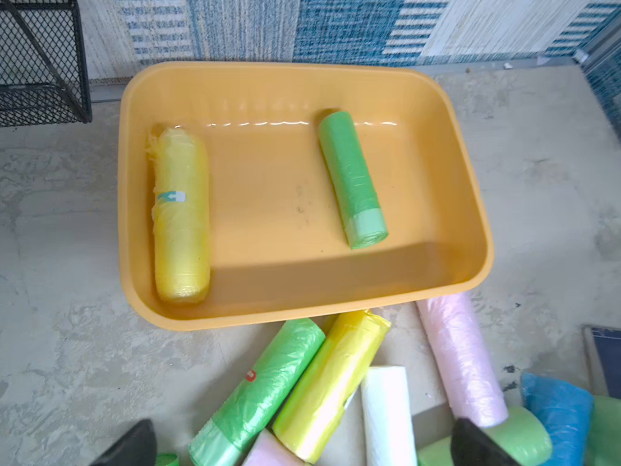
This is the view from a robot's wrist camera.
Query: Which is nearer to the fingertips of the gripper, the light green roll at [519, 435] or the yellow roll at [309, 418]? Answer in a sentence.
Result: The yellow roll is the closer one.
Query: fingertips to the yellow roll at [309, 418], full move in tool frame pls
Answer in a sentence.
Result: Using the gripper's own axes, the move from the fingertips to the yellow roll at [309, 418] is 0.1 inches to the right, 5.6 inches down and 4.4 inches forward.
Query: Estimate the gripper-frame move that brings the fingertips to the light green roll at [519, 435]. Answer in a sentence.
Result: Shift 8.0 inches to the right, 7.1 inches down and 4.8 inches forward.
